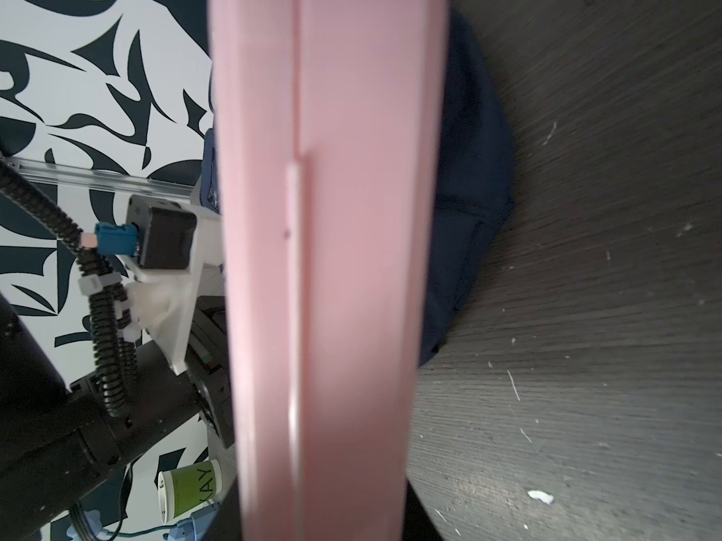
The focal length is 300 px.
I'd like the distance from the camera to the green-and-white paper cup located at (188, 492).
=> about 2.6 in
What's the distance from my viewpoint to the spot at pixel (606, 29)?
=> about 6.4 in
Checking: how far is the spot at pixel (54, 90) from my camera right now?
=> about 19.0 in
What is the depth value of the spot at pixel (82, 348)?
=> about 26.0 in
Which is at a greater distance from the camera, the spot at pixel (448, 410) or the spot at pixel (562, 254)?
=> the spot at pixel (448, 410)
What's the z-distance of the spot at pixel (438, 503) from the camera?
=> about 9.3 in
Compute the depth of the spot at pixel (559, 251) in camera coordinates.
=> about 7.0 in
